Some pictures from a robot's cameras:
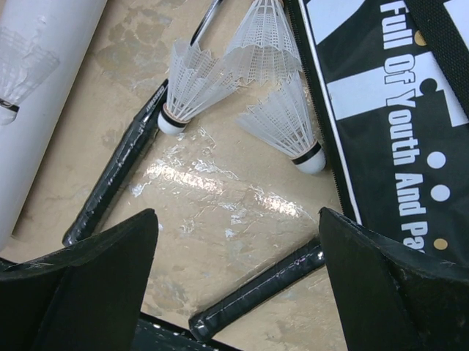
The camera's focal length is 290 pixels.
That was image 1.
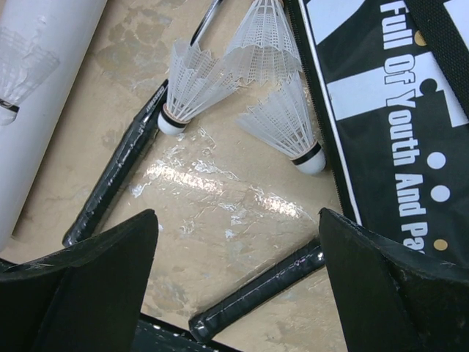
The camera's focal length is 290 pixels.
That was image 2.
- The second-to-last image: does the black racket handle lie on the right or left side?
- Left.
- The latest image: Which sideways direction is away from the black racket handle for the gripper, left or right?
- Right.
